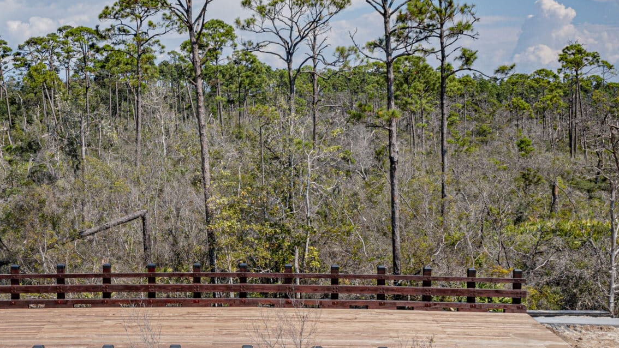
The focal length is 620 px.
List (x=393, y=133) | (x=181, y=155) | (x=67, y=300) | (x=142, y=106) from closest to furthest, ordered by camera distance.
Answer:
1. (x=67, y=300)
2. (x=393, y=133)
3. (x=181, y=155)
4. (x=142, y=106)

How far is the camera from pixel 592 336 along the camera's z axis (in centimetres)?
1458

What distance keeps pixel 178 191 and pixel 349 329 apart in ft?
55.6

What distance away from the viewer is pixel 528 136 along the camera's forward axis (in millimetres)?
55469

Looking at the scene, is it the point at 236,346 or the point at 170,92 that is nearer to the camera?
the point at 236,346

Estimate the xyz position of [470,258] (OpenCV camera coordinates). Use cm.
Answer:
(600, 322, 2469)

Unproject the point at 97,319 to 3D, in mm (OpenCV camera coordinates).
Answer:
(-4696, 3251, 13270)

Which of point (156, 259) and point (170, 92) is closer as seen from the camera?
point (156, 259)

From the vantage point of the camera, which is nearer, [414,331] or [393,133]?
[414,331]

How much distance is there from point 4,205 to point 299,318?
520 inches

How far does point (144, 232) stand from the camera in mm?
20063

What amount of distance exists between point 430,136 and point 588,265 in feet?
123

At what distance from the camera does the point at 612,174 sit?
2243cm

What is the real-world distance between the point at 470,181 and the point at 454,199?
523cm

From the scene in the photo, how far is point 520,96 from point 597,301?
60672mm

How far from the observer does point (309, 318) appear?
537 inches

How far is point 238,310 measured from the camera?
46.8 ft

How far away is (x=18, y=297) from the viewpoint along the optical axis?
1418 centimetres

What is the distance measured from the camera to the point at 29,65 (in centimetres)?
5149

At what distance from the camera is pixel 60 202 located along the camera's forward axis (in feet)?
68.6

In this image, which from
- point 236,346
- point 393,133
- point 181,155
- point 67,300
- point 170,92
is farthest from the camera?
point 170,92

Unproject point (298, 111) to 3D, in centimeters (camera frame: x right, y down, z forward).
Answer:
(-100, -507, 4995)

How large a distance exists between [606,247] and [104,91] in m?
46.8
